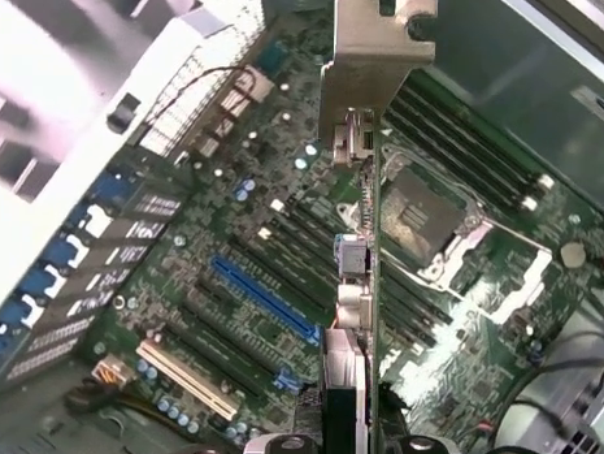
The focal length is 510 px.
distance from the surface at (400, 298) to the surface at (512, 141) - 5.7 in.
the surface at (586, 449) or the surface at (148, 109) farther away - The surface at (586, 449).
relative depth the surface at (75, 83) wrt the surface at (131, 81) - 6.6 in.
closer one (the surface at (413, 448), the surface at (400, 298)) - The surface at (413, 448).
